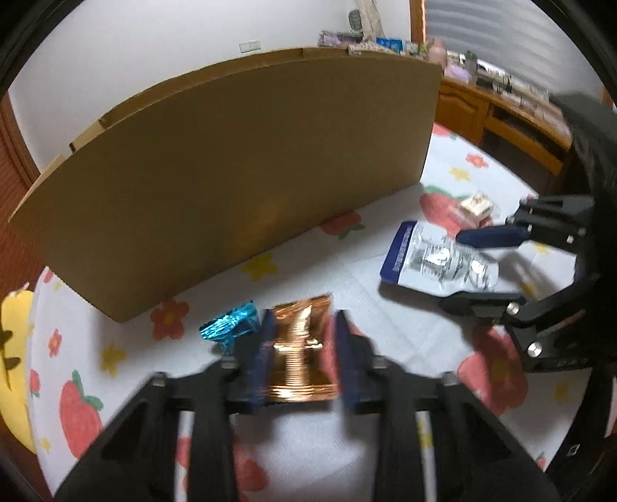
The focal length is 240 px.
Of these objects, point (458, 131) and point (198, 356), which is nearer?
point (198, 356)

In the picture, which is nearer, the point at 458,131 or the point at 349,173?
the point at 349,173

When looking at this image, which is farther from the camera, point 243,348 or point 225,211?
point 225,211

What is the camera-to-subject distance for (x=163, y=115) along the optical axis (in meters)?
0.067

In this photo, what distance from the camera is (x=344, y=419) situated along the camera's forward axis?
3.51 inches

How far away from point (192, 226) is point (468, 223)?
0.187 meters

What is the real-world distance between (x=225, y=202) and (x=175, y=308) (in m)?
0.075

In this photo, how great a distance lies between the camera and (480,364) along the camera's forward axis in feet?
0.304

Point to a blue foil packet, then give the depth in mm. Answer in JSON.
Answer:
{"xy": [231, 328], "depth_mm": 105}

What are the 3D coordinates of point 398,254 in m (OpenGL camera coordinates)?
(0.053, 0.002, -0.128)

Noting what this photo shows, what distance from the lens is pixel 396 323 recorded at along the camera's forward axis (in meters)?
0.115

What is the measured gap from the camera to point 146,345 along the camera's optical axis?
0.384ft

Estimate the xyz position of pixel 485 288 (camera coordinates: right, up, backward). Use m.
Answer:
(0.102, -0.017, -0.105)

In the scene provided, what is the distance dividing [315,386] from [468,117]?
4.196ft

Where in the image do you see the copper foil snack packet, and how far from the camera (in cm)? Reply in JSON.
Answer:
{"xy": [301, 351], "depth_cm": 9.1}

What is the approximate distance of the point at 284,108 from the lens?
3.60 inches

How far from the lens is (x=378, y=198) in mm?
177

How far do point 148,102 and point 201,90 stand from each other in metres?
0.220

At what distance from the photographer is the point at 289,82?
0.269 ft
